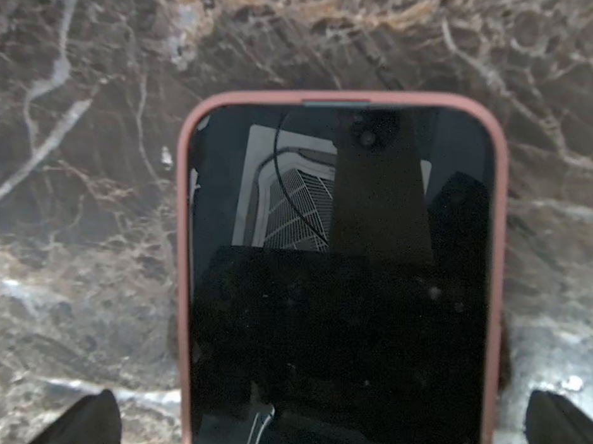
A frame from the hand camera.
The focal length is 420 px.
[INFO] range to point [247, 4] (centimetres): 10
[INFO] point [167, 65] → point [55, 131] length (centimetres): 4
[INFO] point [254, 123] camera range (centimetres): 10
